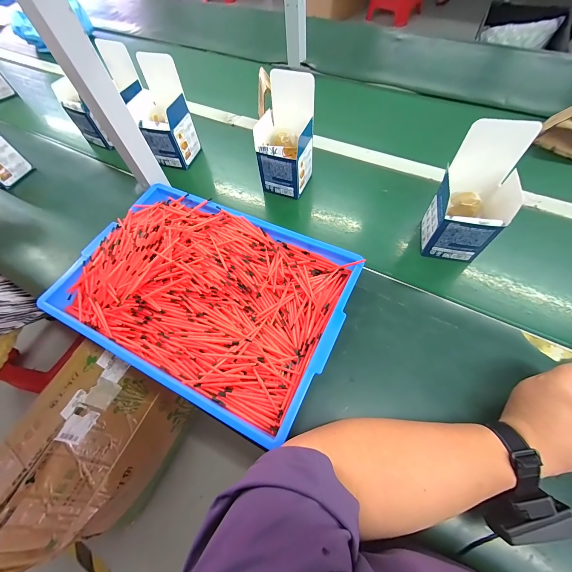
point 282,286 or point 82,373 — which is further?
point 82,373

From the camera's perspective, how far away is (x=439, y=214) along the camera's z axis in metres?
0.401

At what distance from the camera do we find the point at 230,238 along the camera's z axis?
1.457 feet

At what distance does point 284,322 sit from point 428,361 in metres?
0.208

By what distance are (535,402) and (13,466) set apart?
1094 mm

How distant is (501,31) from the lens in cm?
168.8

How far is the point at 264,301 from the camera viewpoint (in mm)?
417

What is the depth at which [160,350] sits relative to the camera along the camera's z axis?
0.375 meters

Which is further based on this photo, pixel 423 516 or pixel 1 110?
pixel 1 110

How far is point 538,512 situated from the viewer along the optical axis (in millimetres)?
252

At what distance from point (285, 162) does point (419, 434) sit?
452mm

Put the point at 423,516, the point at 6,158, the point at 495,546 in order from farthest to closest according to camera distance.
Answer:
the point at 6,158
the point at 495,546
the point at 423,516

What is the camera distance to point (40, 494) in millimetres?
592

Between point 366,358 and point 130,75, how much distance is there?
749 millimetres

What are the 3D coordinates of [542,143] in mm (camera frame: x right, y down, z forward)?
(540, -302, 573)

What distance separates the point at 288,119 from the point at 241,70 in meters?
0.585

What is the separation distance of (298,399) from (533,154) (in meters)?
0.736

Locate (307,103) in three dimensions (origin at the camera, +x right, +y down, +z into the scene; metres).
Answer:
(0.037, -0.315, 0.467)

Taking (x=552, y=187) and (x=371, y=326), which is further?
(x=552, y=187)

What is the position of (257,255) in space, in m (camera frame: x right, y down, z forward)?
(-0.046, -0.050, 0.435)

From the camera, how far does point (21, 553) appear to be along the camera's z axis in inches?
22.15

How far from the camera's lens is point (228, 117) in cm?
70.8

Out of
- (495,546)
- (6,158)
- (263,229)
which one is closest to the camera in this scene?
(495,546)
